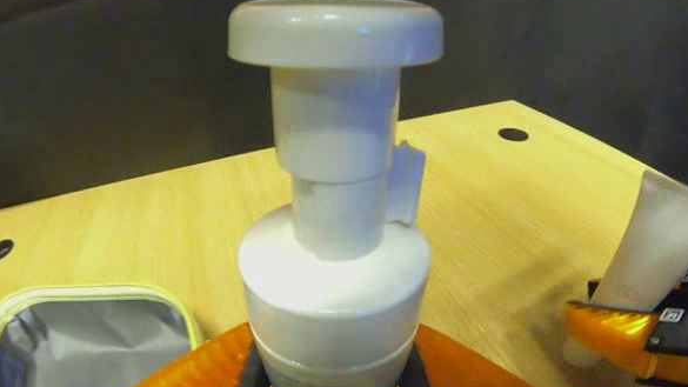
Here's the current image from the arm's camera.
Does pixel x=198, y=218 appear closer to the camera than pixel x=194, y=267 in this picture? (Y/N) N.
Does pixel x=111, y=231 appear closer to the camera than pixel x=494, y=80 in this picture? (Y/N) Y.
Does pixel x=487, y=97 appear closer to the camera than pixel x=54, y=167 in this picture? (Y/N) N.
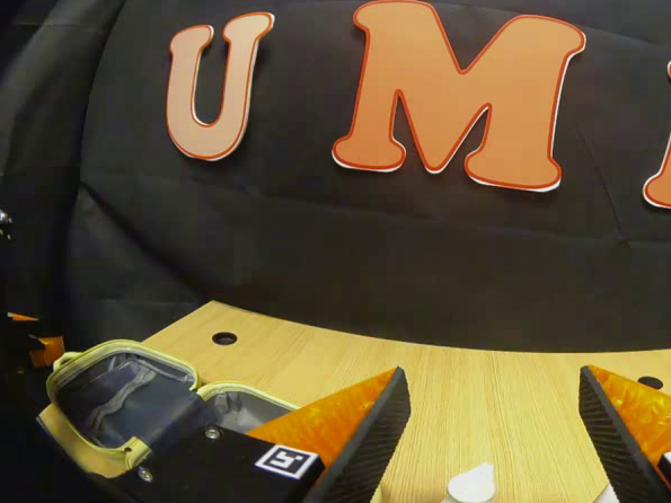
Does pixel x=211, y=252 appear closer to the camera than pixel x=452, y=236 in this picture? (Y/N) N.
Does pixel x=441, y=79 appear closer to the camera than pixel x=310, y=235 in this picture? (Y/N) Y.
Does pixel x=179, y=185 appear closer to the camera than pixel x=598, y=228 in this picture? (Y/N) N.
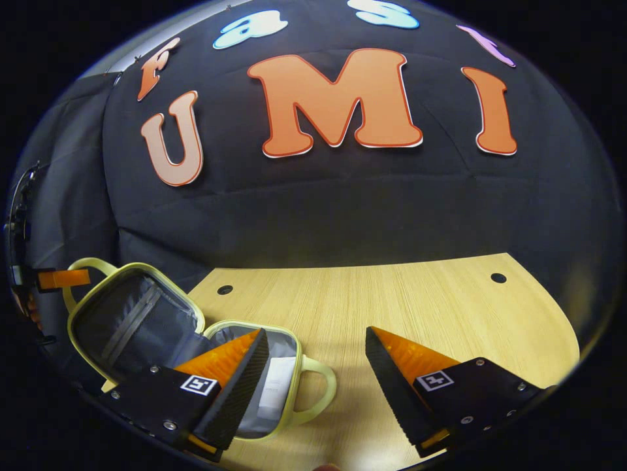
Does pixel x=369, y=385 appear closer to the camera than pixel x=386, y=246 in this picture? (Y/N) Y.
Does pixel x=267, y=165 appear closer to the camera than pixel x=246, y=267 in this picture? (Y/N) Y.
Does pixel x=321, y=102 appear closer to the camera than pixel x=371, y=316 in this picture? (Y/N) Y.
